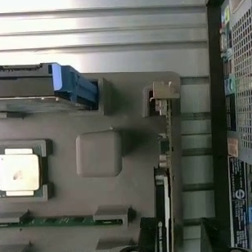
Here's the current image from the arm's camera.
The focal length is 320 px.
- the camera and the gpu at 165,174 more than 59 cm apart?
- no
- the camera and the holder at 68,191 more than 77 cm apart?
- no
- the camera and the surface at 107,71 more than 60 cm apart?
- no
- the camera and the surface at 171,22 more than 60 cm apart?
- no
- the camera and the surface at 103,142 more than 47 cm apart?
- no
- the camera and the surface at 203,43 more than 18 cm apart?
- yes
